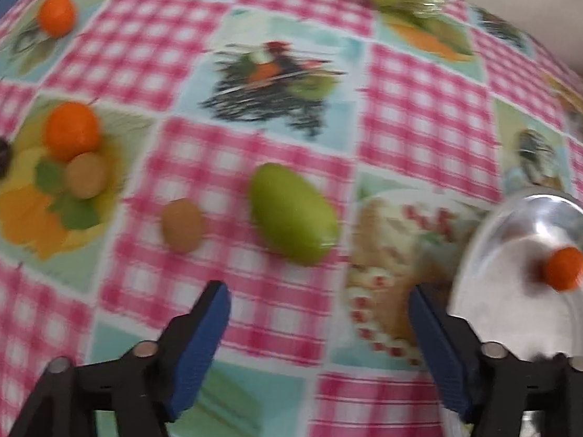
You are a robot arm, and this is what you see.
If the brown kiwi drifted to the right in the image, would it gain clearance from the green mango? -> no
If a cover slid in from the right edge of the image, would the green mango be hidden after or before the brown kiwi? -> before
